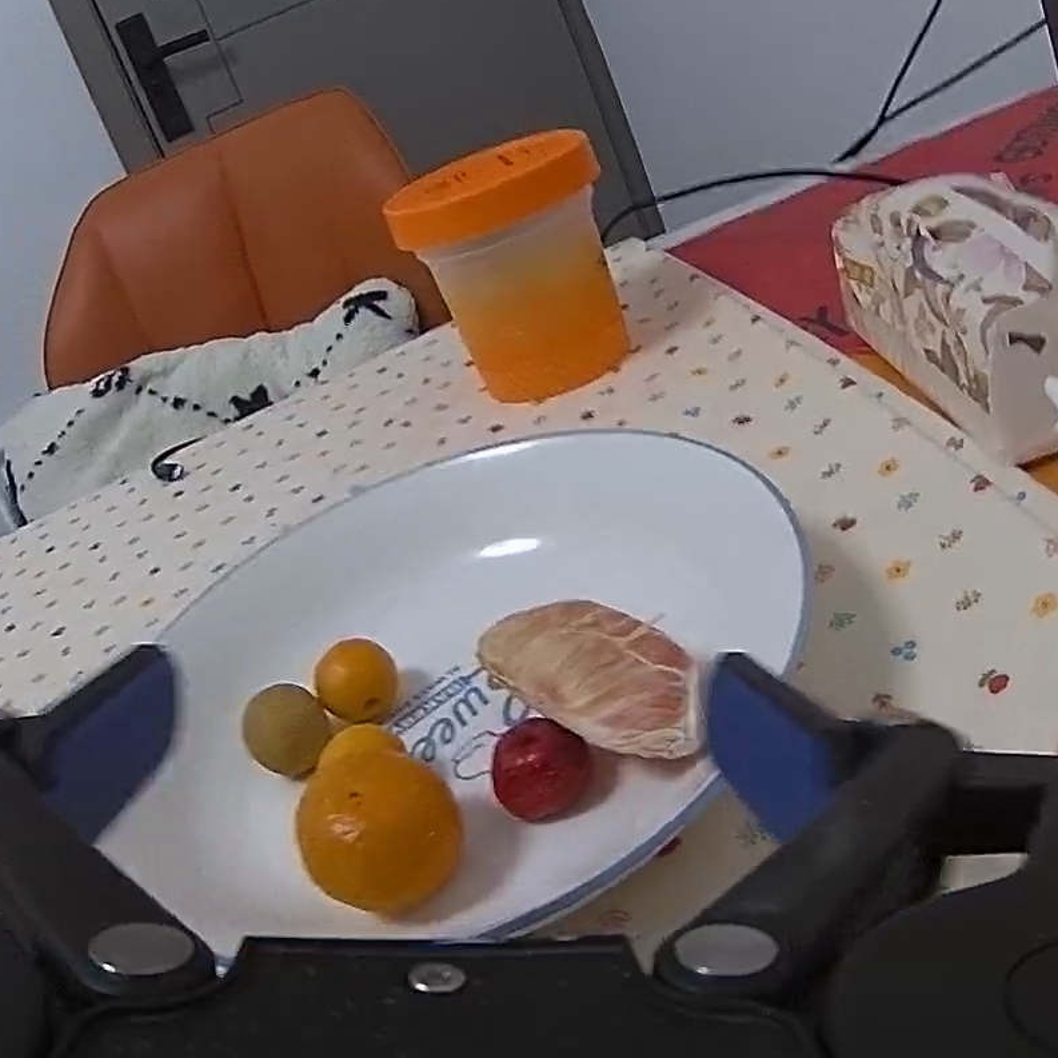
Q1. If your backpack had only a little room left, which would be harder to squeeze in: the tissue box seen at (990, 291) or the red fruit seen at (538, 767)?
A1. the tissue box

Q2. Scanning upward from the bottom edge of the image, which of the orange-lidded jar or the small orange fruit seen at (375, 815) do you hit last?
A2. the orange-lidded jar

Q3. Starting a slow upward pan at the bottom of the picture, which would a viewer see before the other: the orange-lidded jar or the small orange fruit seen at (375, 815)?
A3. the small orange fruit

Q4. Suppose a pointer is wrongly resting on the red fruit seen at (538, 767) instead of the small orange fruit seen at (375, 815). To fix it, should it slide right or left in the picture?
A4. left

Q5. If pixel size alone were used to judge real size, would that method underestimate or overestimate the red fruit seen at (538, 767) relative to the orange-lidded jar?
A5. overestimate

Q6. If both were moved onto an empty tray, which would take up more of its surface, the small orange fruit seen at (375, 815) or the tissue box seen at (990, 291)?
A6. the tissue box

